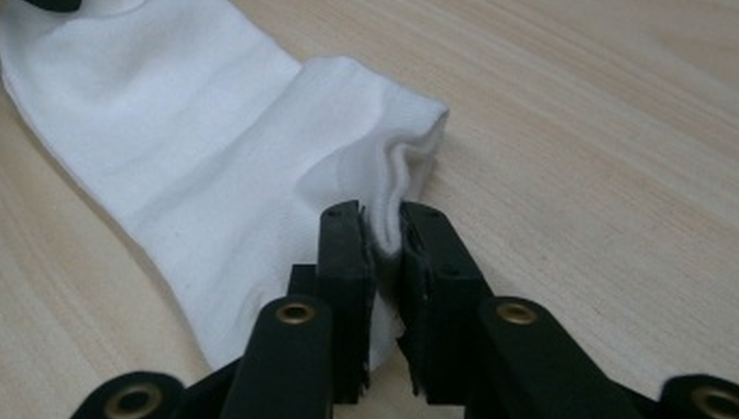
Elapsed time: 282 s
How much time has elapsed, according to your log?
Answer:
282 seconds have elapsed.
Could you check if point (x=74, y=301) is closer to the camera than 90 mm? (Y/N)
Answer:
N
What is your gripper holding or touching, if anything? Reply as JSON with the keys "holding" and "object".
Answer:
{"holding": true, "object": "white fabric, possibly a sock"}
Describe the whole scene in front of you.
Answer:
A piece of white fabric, which looks like a sock, lies on a light wood-grain surface. My black gripper fingers reach in from the bottom of the view and are closed around the fabric's folded edge. A small dark object is partly visible at the top left.
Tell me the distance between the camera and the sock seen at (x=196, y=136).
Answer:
149 mm
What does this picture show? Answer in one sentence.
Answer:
It shows a black robotic gripper pinching the edge of a white, sock-like piece of cloth on a pale wooden surface.
